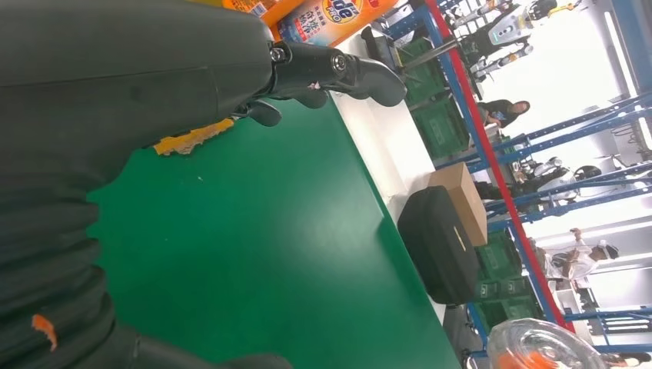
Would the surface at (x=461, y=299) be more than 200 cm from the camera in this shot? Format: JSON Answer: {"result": false}
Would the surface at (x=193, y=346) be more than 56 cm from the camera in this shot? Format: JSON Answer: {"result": false}
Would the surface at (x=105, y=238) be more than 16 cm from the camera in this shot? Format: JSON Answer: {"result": true}
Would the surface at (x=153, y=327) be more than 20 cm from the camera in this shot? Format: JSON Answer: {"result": true}
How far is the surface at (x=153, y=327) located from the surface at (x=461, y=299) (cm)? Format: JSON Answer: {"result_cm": 70.4}
